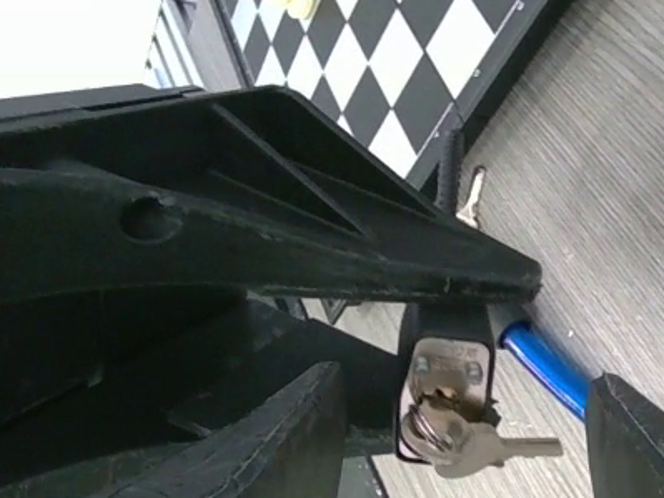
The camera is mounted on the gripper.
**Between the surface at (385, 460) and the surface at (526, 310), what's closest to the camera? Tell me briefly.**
It looks like the surface at (526, 310) is nearer.

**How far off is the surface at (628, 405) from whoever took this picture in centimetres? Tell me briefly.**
Maybe 10.8 cm.

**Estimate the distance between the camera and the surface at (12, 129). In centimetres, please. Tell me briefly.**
13.1 cm.

